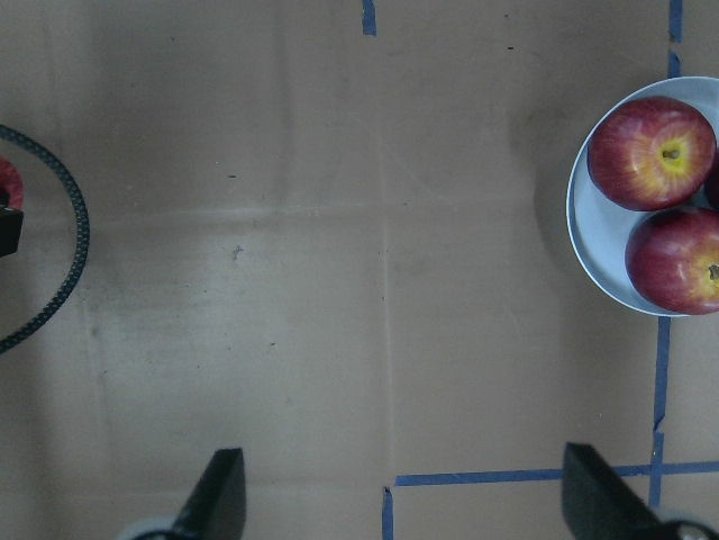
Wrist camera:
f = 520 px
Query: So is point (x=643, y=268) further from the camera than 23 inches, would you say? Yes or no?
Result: no
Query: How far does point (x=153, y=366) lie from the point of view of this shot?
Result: approx. 17.4 inches
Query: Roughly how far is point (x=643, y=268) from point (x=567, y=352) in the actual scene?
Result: approx. 3.8 inches
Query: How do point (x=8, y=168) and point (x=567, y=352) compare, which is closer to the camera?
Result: point (x=8, y=168)
